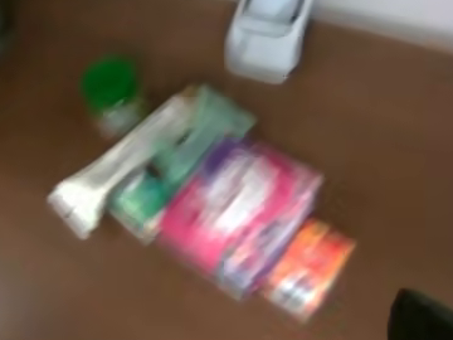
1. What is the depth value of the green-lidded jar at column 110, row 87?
Roughly 49.8 cm from the viewpoint.
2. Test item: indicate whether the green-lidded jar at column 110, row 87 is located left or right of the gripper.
From what I can see, left.
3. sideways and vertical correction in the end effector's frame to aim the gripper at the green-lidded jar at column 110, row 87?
Shift 8.8 cm left and 5.4 cm down.
